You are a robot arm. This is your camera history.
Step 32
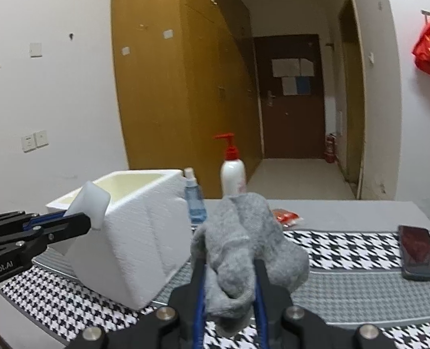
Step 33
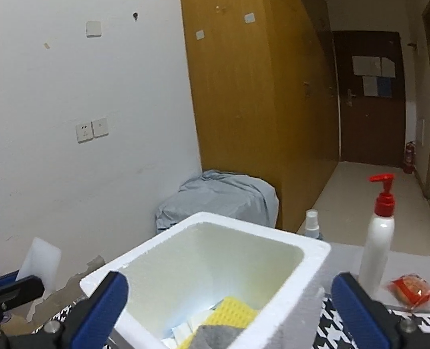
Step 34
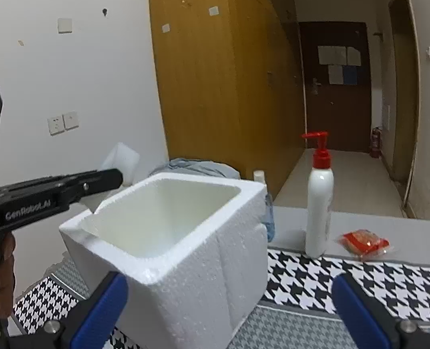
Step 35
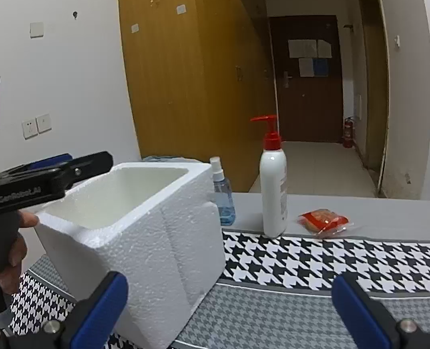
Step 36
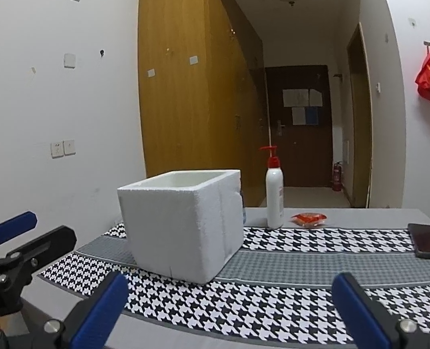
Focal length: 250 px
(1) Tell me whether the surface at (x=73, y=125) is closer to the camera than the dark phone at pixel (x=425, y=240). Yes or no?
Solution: no
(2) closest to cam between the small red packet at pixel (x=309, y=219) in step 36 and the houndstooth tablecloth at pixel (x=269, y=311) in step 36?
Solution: The houndstooth tablecloth is in front.
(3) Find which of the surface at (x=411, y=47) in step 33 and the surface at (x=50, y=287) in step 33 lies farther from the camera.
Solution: My answer is the surface at (x=411, y=47) in step 33.
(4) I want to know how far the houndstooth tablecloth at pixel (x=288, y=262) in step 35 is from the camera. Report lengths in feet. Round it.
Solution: 1 ft or so.
